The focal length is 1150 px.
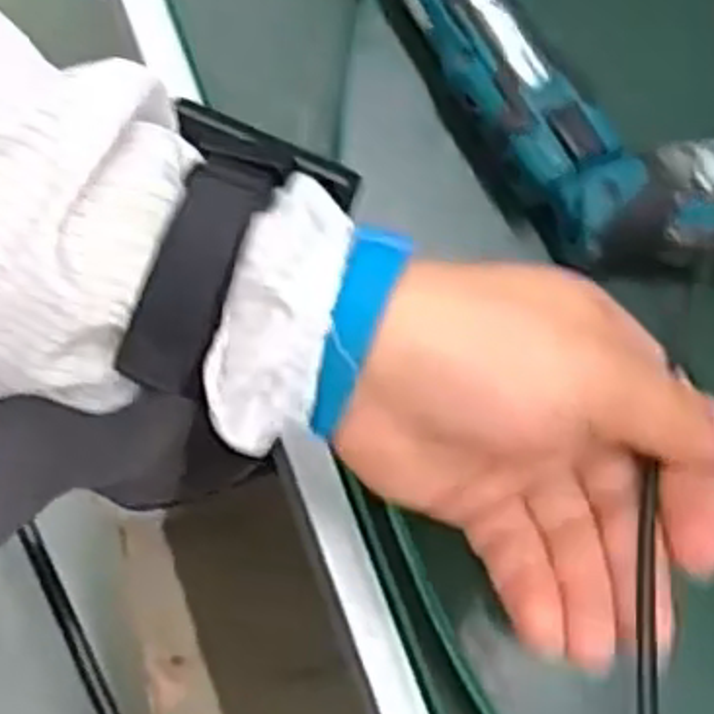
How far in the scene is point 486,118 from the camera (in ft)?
1.433

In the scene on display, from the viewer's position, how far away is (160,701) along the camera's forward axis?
806 mm

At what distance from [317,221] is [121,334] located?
0.212 feet

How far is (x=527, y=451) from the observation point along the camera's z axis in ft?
1.116

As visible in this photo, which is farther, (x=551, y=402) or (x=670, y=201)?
(x=670, y=201)

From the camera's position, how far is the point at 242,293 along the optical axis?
1.065ft

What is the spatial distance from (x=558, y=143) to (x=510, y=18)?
0.052 meters

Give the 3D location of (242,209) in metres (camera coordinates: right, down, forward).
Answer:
(-0.034, -0.044, 0.340)

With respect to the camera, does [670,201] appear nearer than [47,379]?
No

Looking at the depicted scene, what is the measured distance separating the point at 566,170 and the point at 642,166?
0.030 meters

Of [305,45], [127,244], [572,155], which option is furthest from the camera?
[305,45]

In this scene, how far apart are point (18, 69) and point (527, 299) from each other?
165 mm

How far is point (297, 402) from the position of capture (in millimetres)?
340

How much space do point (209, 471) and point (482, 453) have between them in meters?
0.383

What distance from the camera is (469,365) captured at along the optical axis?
324mm

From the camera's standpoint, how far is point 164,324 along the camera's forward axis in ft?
1.073

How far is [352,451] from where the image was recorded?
34.8cm

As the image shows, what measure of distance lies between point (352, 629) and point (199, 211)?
0.687 feet

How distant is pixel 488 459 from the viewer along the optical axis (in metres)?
0.346

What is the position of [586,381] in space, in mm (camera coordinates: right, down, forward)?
(64, 6, 327)

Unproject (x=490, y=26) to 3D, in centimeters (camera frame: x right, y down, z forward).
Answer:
(5.1, -12.5, 42.7)

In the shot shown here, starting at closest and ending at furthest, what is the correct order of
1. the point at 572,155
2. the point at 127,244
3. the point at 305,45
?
the point at 127,244 → the point at 572,155 → the point at 305,45

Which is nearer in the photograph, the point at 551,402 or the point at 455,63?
the point at 551,402
